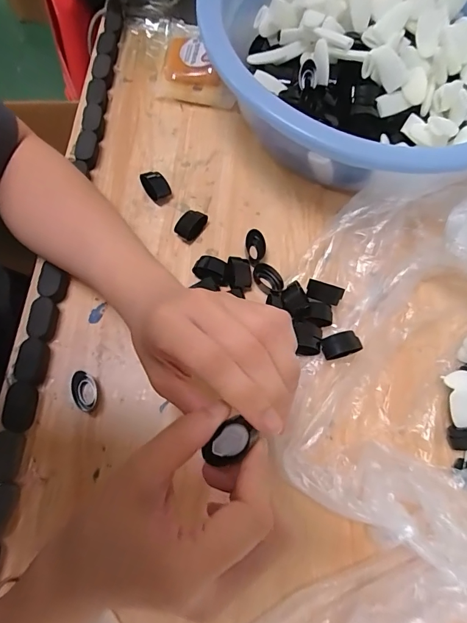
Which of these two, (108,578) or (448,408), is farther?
(448,408)

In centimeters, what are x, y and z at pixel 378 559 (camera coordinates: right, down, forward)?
(10.8, 18.5, 28.9)

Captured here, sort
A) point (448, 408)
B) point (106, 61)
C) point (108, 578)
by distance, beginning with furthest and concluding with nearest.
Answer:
point (106, 61) → point (448, 408) → point (108, 578)

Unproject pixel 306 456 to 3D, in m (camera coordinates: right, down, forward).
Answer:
(0.059, 0.117, 0.313)

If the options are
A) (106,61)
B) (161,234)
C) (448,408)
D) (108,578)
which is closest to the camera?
(108,578)

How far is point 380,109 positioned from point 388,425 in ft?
1.11

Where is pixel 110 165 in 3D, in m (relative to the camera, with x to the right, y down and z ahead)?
(-0.133, -0.157, 0.417)

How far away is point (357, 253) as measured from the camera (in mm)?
390

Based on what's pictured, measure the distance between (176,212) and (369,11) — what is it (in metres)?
0.32

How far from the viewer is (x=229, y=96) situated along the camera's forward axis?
1.426 ft

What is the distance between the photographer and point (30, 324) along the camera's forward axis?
0.33m

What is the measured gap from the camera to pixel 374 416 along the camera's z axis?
1.127 ft

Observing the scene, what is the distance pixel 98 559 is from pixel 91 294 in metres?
0.24

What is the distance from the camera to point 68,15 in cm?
84.5

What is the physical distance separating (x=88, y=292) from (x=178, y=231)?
0.10 meters

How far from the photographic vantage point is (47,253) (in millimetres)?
316

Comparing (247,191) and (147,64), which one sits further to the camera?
(147,64)

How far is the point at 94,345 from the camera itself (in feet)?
1.14

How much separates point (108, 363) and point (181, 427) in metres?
0.17

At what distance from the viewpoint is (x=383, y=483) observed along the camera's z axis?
0.29 meters

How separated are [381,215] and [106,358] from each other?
0.937ft

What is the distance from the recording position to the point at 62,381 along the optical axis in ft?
1.09

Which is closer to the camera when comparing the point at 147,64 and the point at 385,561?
the point at 385,561
